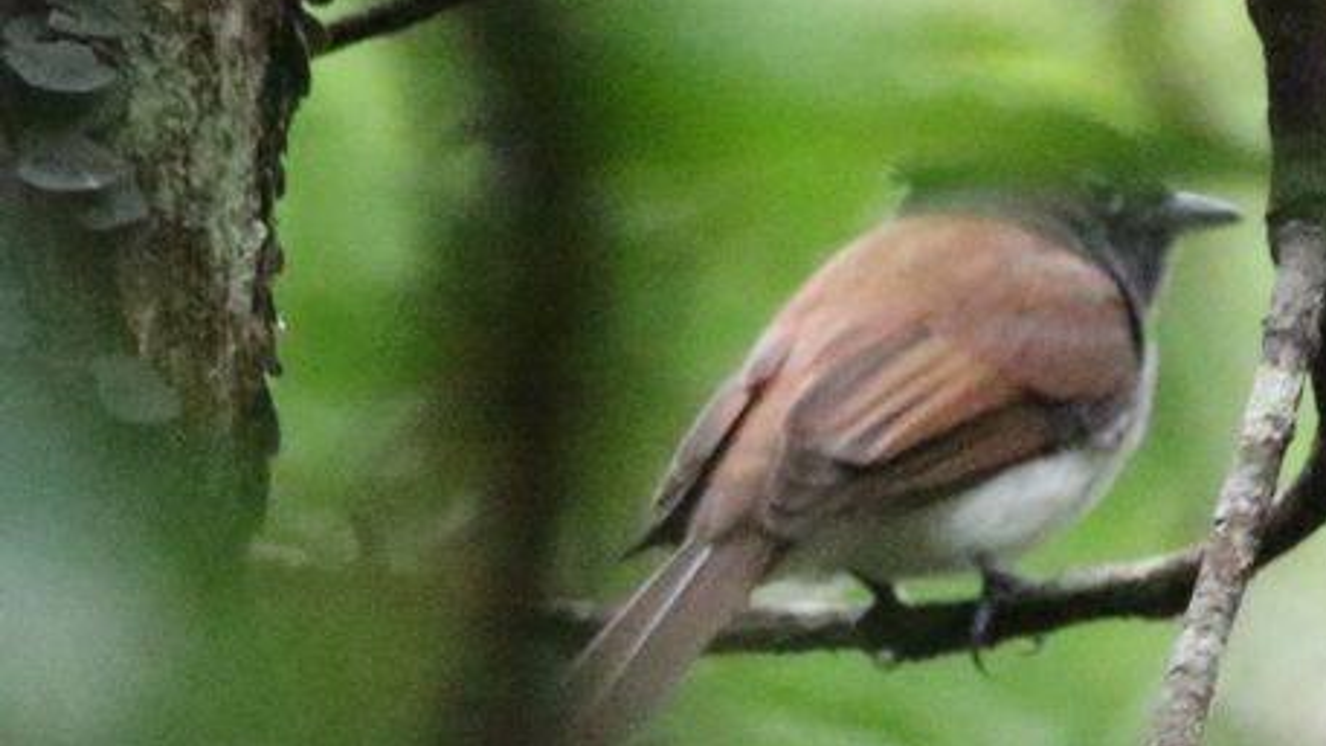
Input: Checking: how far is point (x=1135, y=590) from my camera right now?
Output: 57.7 centimetres
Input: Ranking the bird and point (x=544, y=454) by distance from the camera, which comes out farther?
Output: the bird
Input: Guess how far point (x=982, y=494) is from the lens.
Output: 82.2 centimetres
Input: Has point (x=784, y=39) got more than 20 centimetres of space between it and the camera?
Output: yes
